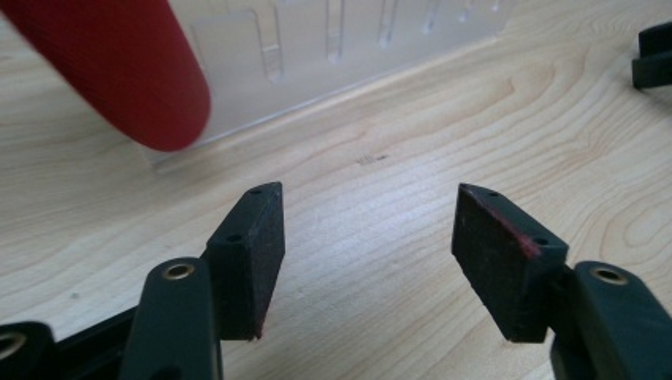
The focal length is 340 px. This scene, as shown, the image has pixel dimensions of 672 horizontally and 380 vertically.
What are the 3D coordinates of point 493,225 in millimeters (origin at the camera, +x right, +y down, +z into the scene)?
(37, 8, 82)

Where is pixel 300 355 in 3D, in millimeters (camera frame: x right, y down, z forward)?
(-14, 63, 132)

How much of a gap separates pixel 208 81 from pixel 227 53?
0.053 ft

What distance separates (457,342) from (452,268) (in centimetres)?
3.3

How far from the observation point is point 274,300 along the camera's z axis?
0.143m

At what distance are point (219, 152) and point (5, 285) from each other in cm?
10.2

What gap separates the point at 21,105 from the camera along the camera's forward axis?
189 millimetres

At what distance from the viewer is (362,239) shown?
164 mm

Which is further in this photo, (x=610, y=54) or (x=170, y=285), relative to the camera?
(x=610, y=54)

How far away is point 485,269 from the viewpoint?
8.6 centimetres

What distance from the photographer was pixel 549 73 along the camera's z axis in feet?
0.879

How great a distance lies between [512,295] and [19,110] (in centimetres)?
25.1

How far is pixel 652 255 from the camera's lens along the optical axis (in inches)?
6.93

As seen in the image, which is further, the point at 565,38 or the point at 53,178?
the point at 565,38

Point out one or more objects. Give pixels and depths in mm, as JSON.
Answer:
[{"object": "rack", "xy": [333, 48], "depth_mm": 190}, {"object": "cloth", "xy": [119, 72], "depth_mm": 107}]

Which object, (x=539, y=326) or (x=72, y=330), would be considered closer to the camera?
(x=539, y=326)

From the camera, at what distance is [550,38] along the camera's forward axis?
30.3 centimetres

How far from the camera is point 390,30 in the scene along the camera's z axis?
210 mm
